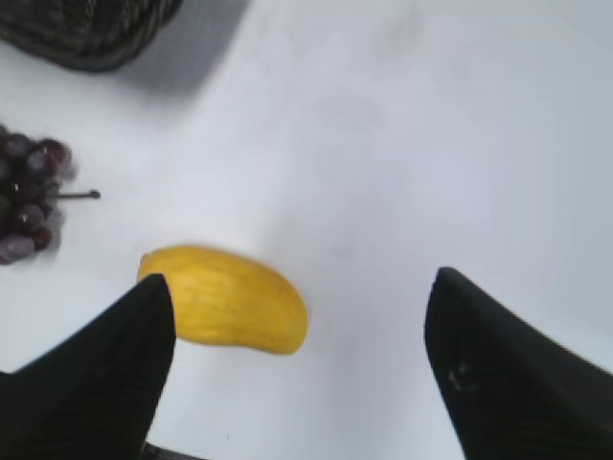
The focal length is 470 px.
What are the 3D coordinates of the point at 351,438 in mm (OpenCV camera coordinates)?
(29, 153, 321)

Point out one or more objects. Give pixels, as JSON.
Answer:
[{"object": "mango", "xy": [224, 299]}]

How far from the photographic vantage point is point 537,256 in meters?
0.326

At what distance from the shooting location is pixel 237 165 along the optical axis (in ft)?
1.009

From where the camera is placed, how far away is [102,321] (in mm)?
93

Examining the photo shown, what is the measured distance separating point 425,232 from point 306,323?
0.101m

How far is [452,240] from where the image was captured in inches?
12.63

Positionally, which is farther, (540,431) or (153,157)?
(153,157)

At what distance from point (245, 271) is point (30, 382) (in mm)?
207

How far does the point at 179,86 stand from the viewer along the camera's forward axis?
0.989ft

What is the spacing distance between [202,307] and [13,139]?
15.0cm

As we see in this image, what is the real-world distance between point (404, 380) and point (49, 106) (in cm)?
29.1

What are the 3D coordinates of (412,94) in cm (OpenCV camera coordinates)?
(6.9, -7.8, 31.2)

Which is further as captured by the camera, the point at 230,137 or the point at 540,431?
the point at 230,137

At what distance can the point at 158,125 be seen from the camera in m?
0.302

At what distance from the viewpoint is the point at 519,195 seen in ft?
1.056

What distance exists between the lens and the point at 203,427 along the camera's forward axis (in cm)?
31.3
